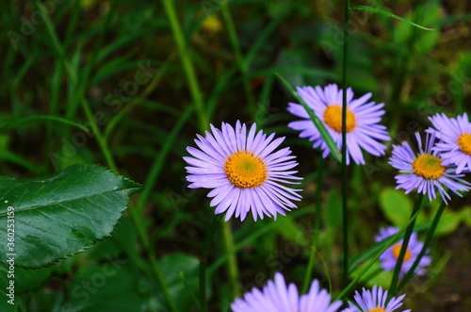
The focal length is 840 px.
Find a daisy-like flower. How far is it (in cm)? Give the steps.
Location: (243, 172)
Endpoints: (187, 147), (300, 198)
Size in pixels = √((300 − 187)² + (198 − 147)²) = 124 px
Actual size ≈ 4.0 cm
Depth = focal length × actual size ÷ size in pixels = 840 × 4.0 ÷ 124 = 27.1 cm
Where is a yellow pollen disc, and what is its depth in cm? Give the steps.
Location: (245, 170)
Endpoints: (226, 162), (267, 178)
Size in pixels = √((267 − 226)² + (178 − 162)²) = 44 px
Actual size ≈ 1.4 cm
Depth = focal length × actual size ÷ size in pixels = 840 × 1.4 ÷ 44 = 26.7 cm
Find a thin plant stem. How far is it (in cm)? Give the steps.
Location: (315, 224)
Endpoints: (305, 292), (322, 157)
Size in pixels = √((322 − 305)² + (292 − 157)²) = 136 px
Actual size ≈ 5.1 cm
Depth = focal length × actual size ÷ size in pixels = 840 × 5.1 ÷ 136 = 31.5 cm
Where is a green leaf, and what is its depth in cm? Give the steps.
Location: (316, 123)
Endpoints: (277, 73), (341, 162)
Size in pixels = √((341 − 277)² + (162 − 73)²) = 110 px
Actual size ≈ 3.9 cm
Depth = focal length × actual size ÷ size in pixels = 840 × 3.9 ÷ 110 = 29.8 cm
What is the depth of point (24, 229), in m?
0.27
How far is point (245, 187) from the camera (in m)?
0.27
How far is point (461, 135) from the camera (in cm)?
30.0
